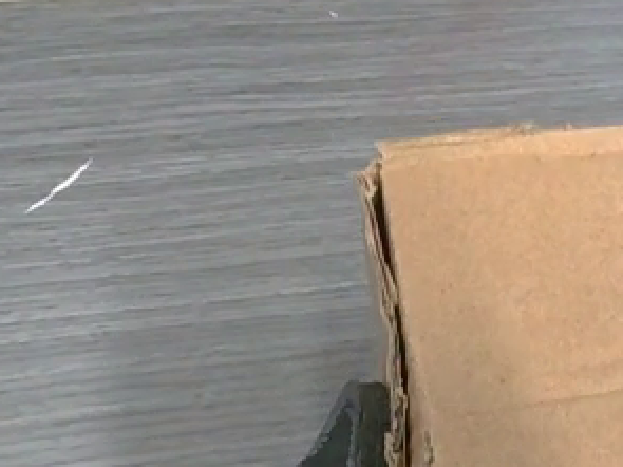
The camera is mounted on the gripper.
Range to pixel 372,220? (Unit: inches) I'd estimate 4.7 inches.
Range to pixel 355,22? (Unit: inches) I'd estimate 12.1 inches.
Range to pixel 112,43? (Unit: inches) I'd estimate 11.8 inches.
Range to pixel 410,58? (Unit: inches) I'd estimate 11.9 inches.
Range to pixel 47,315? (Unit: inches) I'd estimate 10.2 inches.
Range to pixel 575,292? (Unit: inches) I'd estimate 4.1 inches.
